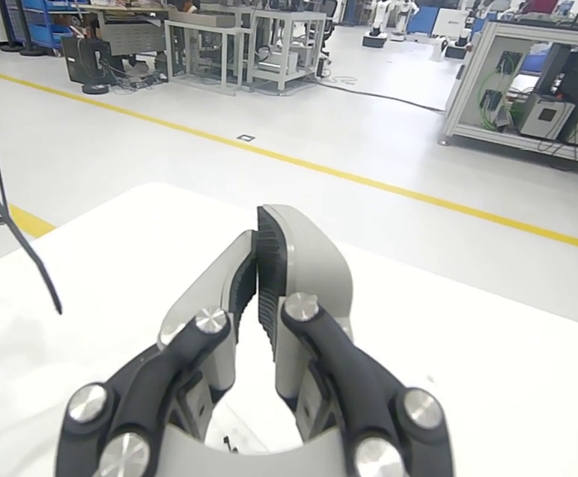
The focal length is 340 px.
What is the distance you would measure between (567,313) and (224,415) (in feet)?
5.727

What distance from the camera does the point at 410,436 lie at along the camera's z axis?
68 mm

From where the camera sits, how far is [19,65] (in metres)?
3.489

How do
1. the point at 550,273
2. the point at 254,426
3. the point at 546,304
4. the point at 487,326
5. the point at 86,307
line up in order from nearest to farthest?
the point at 254,426, the point at 86,307, the point at 487,326, the point at 546,304, the point at 550,273

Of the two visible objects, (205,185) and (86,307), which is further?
(205,185)

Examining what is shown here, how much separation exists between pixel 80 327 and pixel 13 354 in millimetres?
62

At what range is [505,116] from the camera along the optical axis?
2.868m

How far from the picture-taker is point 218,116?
2.995 meters

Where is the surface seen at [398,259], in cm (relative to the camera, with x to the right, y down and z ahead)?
(51.8, 9.7, 169.0)

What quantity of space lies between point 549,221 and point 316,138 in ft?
5.441

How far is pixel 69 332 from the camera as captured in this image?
0.338 metres

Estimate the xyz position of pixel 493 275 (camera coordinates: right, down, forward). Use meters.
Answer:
(0.939, 0.166, 1.682)

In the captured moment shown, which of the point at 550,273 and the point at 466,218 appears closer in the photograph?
the point at 550,273

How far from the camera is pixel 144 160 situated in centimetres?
213.0

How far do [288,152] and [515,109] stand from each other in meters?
1.904

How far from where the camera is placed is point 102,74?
3177 mm

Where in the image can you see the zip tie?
(22, 242)

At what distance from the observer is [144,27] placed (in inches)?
134.42
